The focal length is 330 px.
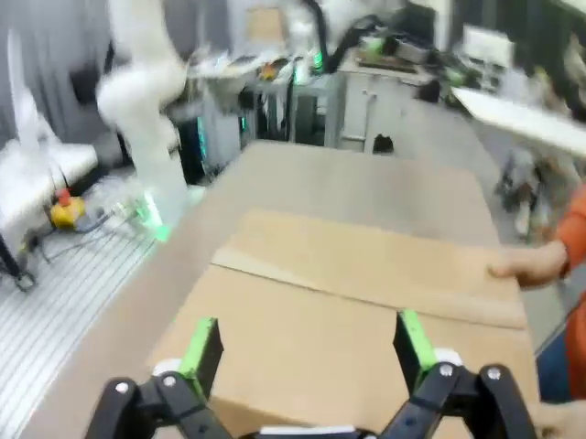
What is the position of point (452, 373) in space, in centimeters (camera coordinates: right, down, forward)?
(5.2, 4.8, 9.3)

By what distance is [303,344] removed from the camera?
273mm

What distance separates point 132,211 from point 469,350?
0.767 m

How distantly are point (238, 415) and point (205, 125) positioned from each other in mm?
2324

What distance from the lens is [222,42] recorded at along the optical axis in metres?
4.614

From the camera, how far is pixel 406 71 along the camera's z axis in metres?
1.736

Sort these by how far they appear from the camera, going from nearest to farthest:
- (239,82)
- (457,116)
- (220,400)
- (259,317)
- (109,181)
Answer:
(220,400) → (259,317) → (109,181) → (239,82) → (457,116)

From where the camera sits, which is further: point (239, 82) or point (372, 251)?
point (239, 82)

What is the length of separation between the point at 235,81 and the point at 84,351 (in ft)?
6.801

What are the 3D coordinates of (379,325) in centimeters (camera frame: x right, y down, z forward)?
(7.7, 8.9, 28.9)

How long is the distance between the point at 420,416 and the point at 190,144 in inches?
88.60

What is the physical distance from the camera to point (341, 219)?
58.3cm

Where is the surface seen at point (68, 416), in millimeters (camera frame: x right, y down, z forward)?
(-258, 213, 267)

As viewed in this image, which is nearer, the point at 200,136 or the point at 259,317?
the point at 259,317

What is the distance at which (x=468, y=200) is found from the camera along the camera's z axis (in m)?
0.658

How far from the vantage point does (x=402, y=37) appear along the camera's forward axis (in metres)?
0.353

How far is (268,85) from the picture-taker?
1.888 meters

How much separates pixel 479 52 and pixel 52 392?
15.650 ft

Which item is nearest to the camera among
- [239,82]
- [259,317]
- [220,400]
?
[220,400]

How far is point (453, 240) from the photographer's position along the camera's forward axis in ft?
1.798

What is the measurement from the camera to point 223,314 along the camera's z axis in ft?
0.962

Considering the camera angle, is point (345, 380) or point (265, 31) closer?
point (345, 380)

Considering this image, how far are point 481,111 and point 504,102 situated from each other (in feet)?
1.445
